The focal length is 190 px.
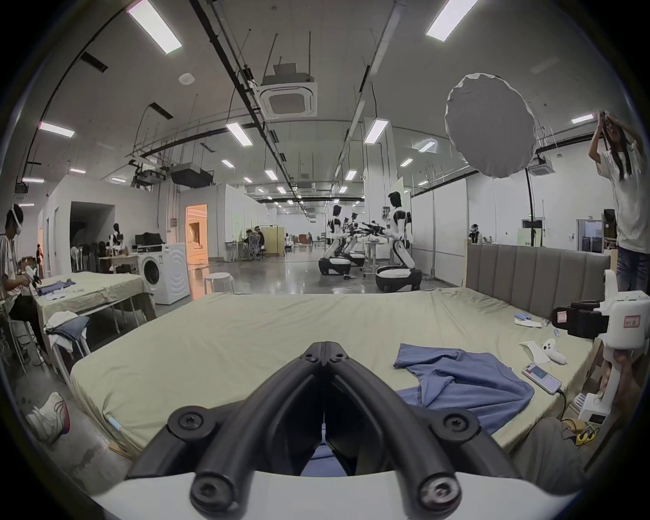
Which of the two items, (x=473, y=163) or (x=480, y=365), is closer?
(x=480, y=365)

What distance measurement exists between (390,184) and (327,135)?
3200mm

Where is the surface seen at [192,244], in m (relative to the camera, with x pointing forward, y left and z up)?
(6.828, 5.551, 0.665)

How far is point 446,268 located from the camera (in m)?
3.07

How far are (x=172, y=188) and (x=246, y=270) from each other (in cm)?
510.1

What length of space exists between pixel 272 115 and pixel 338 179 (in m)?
5.66

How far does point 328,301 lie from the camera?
1123 millimetres

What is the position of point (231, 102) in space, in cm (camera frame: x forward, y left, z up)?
(379.5, 266.7, 451.6)

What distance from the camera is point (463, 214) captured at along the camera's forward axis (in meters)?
2.49

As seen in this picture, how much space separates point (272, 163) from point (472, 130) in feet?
26.36

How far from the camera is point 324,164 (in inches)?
324.21

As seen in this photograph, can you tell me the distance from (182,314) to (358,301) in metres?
1.01

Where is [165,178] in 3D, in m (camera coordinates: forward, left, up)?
(5.322, 6.247, 3.223)

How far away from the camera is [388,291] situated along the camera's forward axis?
2.84 metres

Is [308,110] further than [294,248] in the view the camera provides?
No

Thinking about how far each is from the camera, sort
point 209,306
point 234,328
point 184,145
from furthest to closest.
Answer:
point 184,145 > point 209,306 > point 234,328

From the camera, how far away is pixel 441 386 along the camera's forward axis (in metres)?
0.36

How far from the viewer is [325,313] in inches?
36.96

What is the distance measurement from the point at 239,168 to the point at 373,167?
229.99 inches

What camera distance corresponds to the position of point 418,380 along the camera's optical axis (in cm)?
40.7

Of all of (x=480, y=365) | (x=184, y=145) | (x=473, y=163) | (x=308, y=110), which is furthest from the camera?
(x=184, y=145)

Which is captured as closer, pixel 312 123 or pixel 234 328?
pixel 234 328

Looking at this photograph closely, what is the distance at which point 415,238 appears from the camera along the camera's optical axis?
168.22 inches
